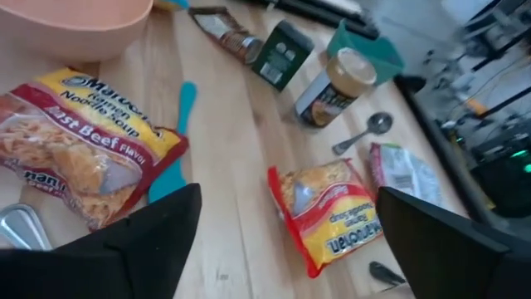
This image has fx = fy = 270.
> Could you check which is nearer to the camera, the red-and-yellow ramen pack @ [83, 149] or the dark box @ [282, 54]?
The red-and-yellow ramen pack is the nearer one.
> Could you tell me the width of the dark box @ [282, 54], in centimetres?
About 5.7 centimetres.
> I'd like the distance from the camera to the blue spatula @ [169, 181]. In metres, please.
Its depth is about 0.255 metres.
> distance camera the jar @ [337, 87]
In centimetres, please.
Around 32.6 centimetres.
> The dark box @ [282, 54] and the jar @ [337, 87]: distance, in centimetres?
Around 9.5 centimetres, point to point.
